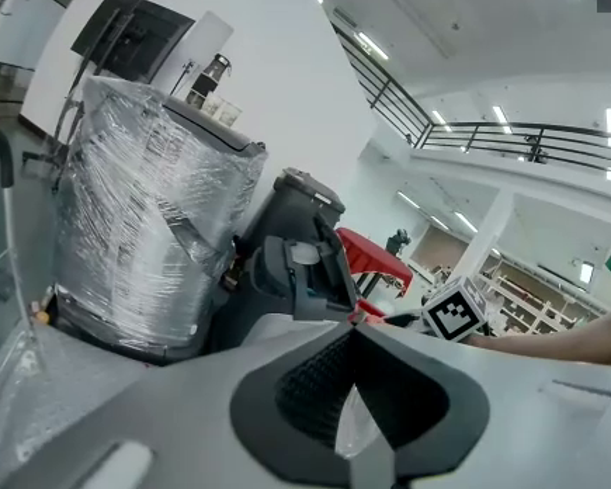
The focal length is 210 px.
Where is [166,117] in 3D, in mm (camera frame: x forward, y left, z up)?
(508, 408, 339)

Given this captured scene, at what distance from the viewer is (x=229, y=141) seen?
62.3cm

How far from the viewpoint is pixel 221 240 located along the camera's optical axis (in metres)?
0.79

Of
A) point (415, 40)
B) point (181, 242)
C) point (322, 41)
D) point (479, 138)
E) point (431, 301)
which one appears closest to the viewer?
point (431, 301)

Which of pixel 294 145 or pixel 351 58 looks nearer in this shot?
pixel 294 145

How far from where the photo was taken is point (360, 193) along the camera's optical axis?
17.955ft

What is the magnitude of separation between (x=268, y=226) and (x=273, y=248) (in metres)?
0.52

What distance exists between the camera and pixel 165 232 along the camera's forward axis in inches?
25.01

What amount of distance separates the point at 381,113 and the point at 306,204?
3477 millimetres

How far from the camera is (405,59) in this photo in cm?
467.7

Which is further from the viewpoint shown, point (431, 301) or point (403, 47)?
point (403, 47)

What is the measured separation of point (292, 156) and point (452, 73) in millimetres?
5342

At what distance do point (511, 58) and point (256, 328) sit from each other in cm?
603.6

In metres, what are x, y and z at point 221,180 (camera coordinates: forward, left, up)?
(0.652, 0.270, 0.195)

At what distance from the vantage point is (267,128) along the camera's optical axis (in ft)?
6.37

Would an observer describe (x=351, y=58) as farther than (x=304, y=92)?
Yes

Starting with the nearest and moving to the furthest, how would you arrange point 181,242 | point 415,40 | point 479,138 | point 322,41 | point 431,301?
point 431,301 → point 181,242 → point 322,41 → point 479,138 → point 415,40

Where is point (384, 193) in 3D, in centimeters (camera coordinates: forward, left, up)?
(562.9, -221.0, 146.1)

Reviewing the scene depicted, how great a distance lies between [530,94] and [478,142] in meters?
2.51

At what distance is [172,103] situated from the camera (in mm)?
522

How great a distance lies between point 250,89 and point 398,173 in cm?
494.7

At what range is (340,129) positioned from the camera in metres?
2.09

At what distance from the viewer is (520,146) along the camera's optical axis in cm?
220.8
